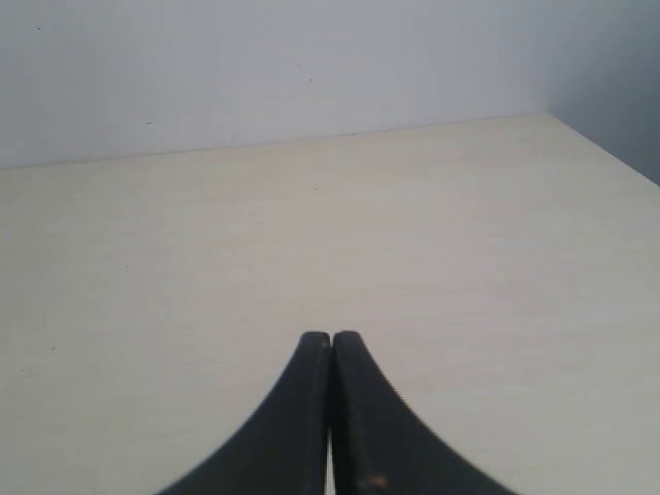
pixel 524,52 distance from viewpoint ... 676 millimetres.
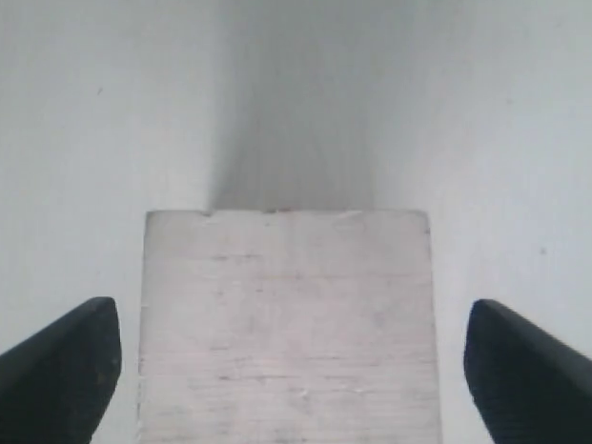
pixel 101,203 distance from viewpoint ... 210 millimetres.
